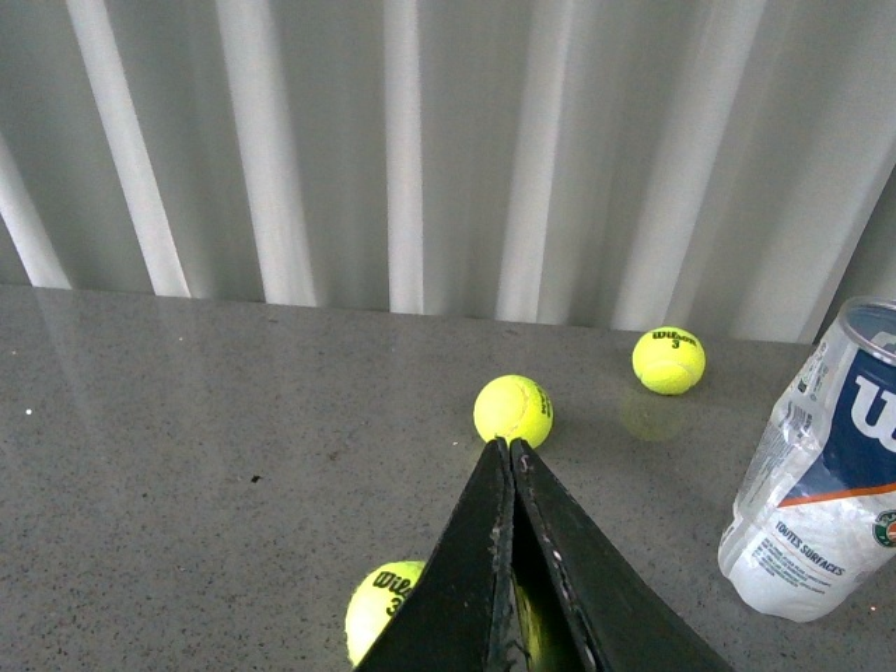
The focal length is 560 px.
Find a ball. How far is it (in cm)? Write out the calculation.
Pixel: (511, 409)
Endpoints: (474, 403), (552, 415)
Apparent size = √((552 − 474)² + (415 − 403)²) = 79 px
Physical size ≈ 6.5 cm
Depth = focal length × physical size / apparent size = 560 × 6.5 / 79 = 46.1 cm
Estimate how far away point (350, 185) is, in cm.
61.6
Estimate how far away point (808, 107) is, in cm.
53.8
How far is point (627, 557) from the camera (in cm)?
39.9
